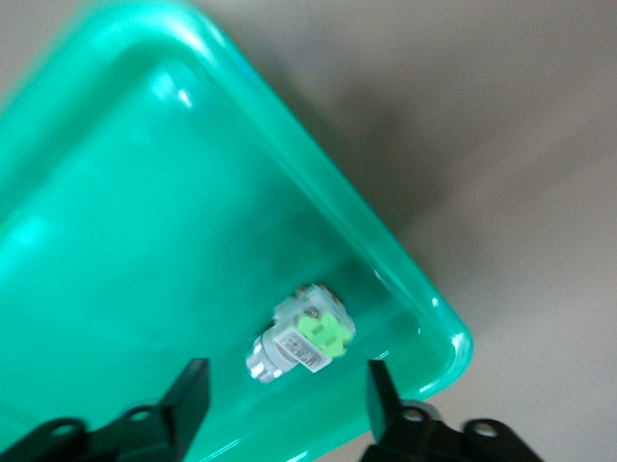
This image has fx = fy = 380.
From the fingertips, the distance to the green tray at (170, 202) comes to 11.1 cm.
